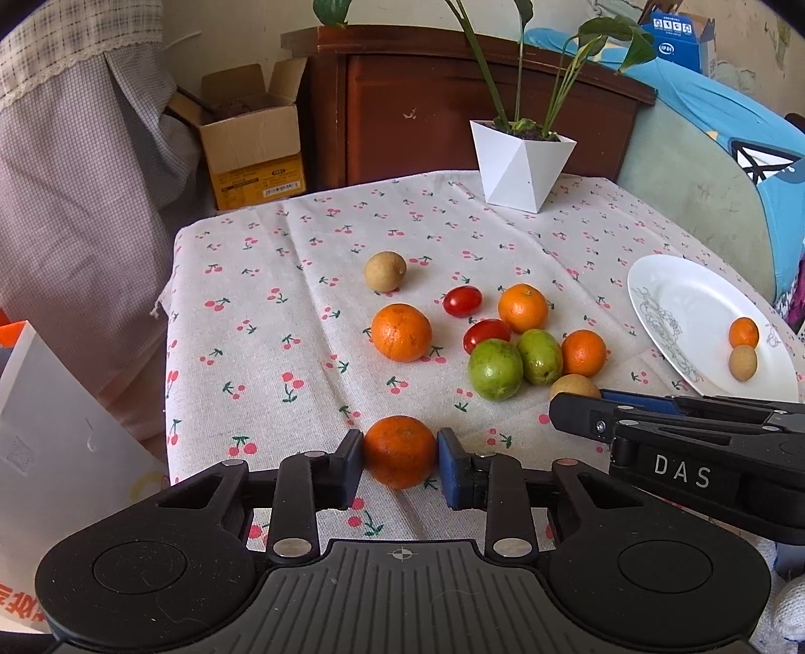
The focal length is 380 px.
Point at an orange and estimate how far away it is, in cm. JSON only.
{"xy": [398, 445], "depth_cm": 13.5}
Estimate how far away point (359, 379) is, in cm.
19.8
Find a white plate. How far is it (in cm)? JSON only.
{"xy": [686, 307], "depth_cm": 26.5}
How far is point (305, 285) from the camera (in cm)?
25.0
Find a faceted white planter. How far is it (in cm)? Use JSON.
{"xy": [521, 171], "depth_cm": 32.5}
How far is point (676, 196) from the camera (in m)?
0.419
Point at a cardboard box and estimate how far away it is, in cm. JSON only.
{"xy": [252, 151], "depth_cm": 39.7}
